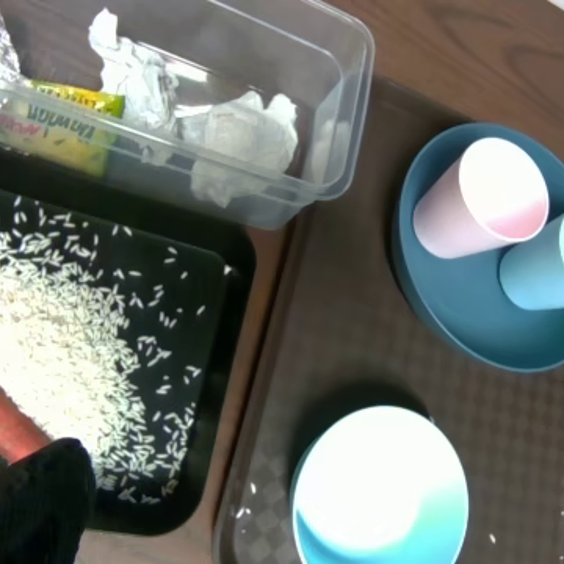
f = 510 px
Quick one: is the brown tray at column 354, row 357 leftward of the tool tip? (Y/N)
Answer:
N
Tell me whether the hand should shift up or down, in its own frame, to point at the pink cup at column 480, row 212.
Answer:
down
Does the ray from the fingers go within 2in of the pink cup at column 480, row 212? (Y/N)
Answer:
N
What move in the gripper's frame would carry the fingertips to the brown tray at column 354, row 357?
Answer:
right by 19mm, then down by 144mm, then forward by 243mm
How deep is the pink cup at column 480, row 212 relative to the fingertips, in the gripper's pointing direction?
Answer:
270mm
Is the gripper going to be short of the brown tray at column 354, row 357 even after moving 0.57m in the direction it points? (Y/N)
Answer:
N
